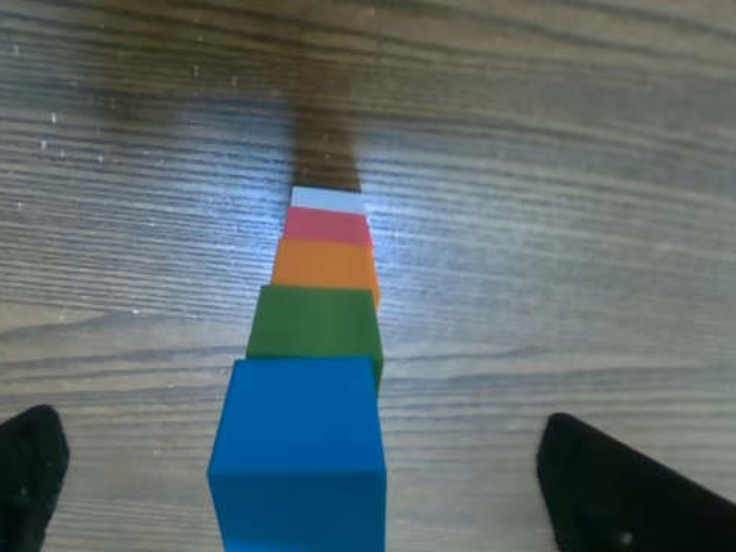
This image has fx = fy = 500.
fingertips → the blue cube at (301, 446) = 2.0 cm
